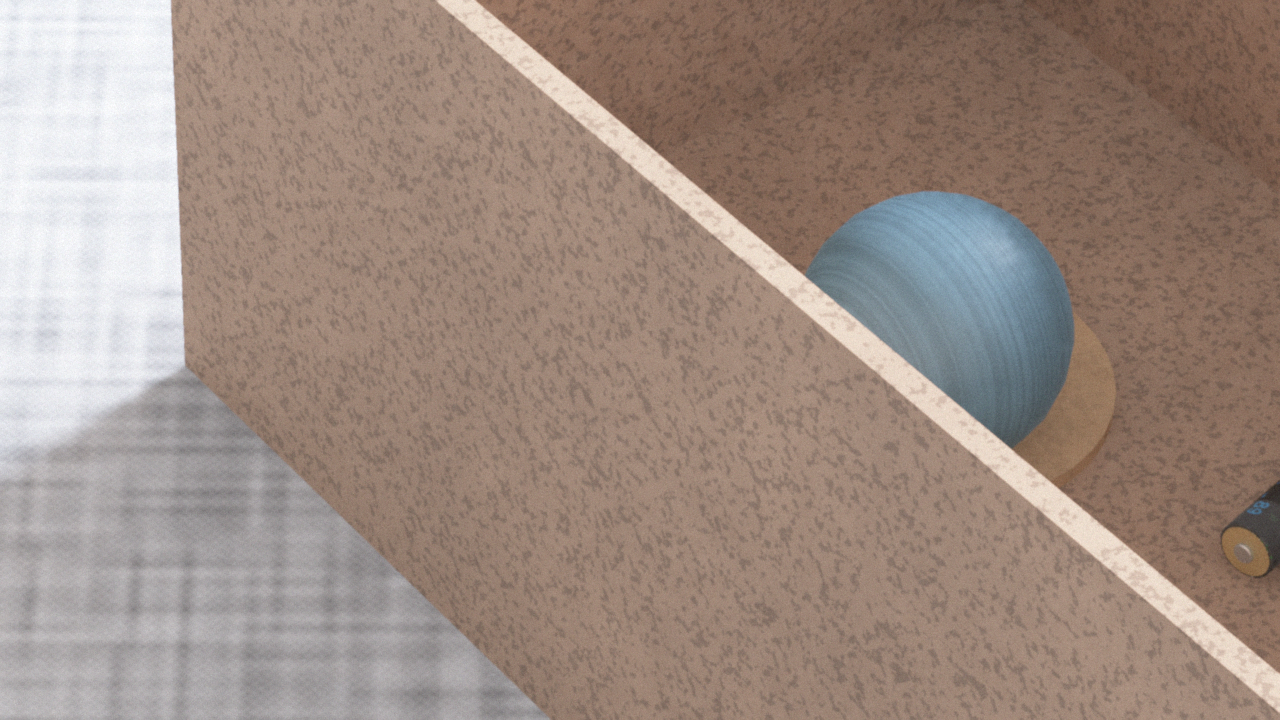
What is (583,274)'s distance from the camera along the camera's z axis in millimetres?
951

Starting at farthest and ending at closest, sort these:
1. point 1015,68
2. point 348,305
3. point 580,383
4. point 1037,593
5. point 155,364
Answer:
point 1015,68, point 155,364, point 348,305, point 580,383, point 1037,593

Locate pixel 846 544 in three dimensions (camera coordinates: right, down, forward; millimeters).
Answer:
(39, 35, 909)

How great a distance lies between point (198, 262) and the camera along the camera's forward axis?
109.6 centimetres

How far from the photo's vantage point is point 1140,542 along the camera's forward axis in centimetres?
108.6

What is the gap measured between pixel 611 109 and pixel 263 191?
13.5 centimetres

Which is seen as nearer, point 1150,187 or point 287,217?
point 287,217

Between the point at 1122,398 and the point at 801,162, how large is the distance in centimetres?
11.2

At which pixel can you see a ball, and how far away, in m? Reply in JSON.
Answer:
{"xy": [958, 302], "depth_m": 1.053}

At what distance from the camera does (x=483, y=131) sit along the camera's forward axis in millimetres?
961

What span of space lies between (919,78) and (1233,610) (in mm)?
200

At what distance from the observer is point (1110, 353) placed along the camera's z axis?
1.135 meters

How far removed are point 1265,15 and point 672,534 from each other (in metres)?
0.270

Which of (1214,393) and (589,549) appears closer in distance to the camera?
(589,549)

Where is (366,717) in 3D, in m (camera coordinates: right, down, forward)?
(-0.060, 0.078, 1.041)

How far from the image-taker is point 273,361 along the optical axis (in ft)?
3.558

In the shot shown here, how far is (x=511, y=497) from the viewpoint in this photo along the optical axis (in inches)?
39.96

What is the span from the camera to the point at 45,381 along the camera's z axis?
1119mm
